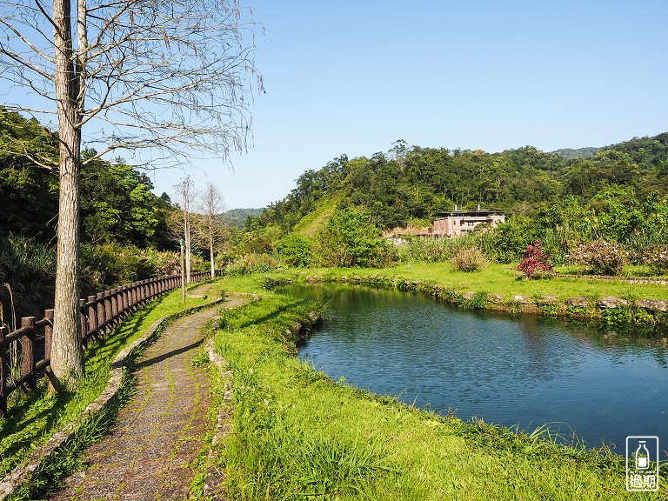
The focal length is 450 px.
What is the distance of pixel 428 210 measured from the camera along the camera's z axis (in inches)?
2771

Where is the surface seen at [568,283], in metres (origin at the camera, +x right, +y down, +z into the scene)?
(10.10, 1.44, 19.33)

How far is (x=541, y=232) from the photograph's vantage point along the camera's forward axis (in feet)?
98.7

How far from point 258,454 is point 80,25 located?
667cm

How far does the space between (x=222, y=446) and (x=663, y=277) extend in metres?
19.8

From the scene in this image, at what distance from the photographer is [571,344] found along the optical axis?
513 inches

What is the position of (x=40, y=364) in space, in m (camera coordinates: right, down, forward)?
(-4.54, 1.77, 6.94)

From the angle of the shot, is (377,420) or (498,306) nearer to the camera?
(377,420)

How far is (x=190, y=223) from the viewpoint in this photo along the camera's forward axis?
33.9 m

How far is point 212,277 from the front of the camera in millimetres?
32562

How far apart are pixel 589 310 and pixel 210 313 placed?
44.3ft

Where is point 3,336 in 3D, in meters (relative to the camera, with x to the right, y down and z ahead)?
(-4.38, 1.13, 5.94)

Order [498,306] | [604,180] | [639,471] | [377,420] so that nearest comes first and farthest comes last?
1. [639,471]
2. [377,420]
3. [498,306]
4. [604,180]

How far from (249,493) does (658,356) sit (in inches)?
473

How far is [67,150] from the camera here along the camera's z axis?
6734 mm

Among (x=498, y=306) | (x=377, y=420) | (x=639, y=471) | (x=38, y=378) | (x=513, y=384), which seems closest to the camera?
(x=639, y=471)

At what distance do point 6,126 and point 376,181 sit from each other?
63.3 meters

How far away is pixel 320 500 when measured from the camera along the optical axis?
151 inches

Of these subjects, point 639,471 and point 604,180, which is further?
point 604,180

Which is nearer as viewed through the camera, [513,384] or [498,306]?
[513,384]

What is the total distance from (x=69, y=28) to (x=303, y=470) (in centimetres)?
711

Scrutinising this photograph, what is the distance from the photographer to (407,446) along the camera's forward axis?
5.09 metres

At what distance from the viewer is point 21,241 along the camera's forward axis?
13.9 meters
